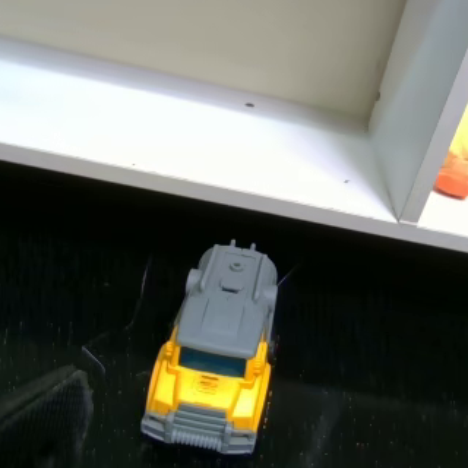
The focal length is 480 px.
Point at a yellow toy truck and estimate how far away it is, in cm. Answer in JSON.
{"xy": [208, 383], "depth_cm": 23.1}
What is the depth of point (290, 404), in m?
0.286
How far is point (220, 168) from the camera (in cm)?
30.9
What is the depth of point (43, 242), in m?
0.356
